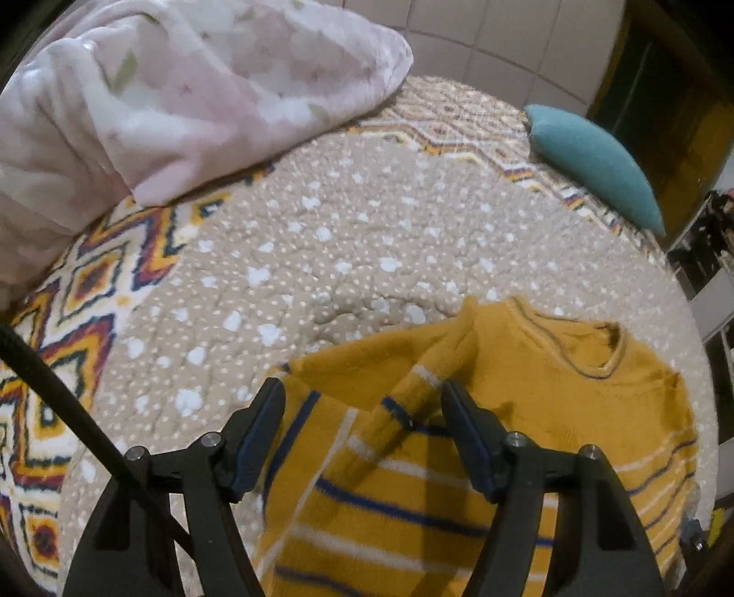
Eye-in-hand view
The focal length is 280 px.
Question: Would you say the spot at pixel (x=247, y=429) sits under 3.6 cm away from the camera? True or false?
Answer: false

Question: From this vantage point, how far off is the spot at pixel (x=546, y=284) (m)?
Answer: It's roughly 0.24 m from the lens.

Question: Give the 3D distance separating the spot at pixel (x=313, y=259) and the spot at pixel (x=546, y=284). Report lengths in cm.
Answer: approx 22 cm

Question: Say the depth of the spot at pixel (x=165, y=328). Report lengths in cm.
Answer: It's about 15 cm away.

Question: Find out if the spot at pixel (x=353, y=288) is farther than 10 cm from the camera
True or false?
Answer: true

